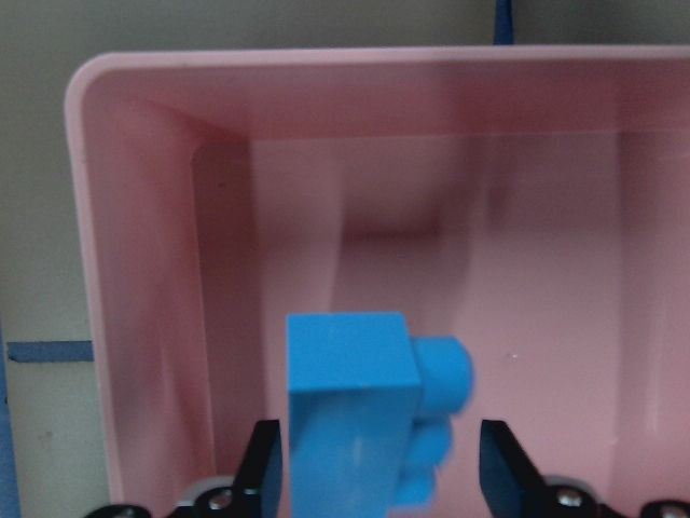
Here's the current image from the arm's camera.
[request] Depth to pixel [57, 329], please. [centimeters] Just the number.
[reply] 24.4
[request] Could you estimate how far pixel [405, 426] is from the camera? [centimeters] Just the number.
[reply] 17.9
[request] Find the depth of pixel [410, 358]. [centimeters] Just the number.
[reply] 17.0
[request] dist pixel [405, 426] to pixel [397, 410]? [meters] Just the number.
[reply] 0.012
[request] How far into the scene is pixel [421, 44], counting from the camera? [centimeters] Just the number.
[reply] 24.3
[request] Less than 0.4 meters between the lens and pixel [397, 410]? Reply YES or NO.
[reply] YES.
